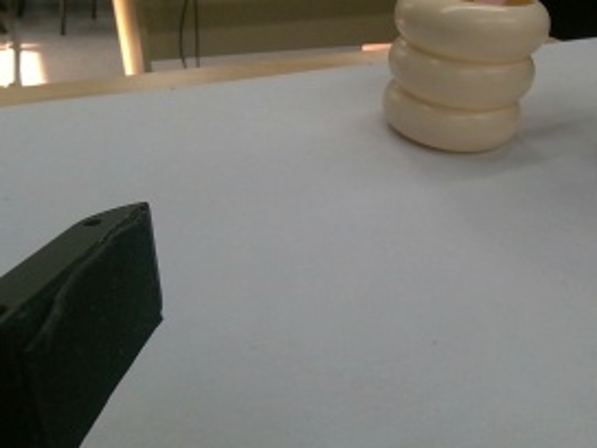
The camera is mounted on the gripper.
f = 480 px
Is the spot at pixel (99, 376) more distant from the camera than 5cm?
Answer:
yes
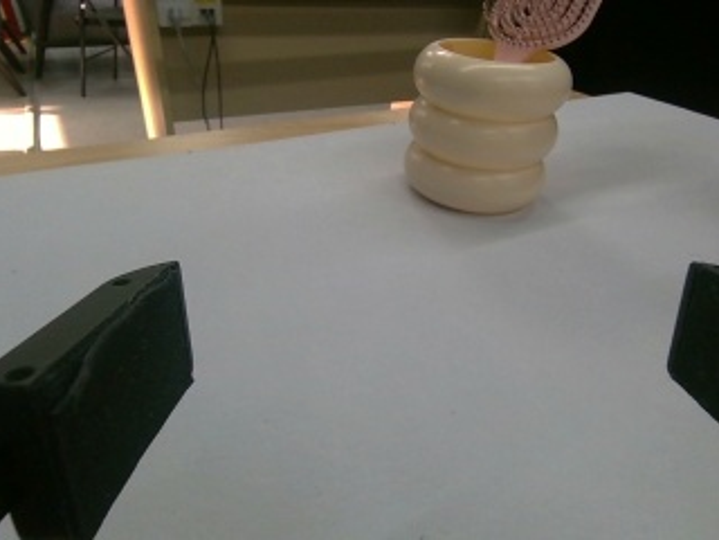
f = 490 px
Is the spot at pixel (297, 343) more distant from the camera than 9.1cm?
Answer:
yes
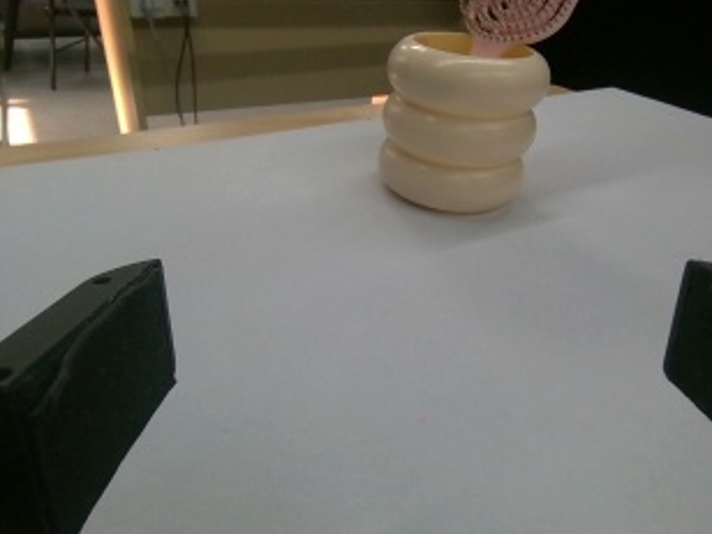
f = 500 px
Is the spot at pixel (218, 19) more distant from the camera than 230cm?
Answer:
no
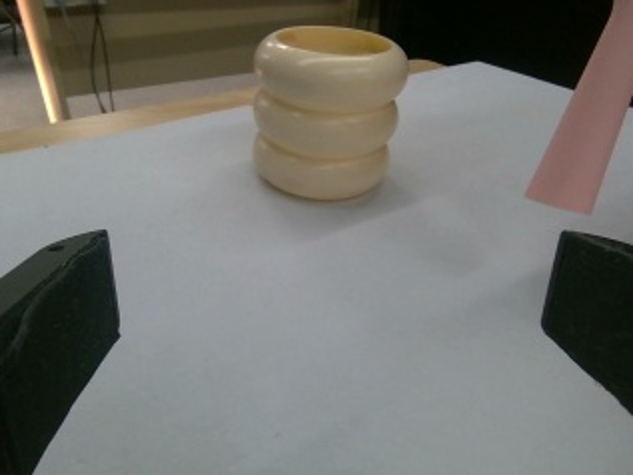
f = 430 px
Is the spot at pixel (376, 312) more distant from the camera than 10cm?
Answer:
yes
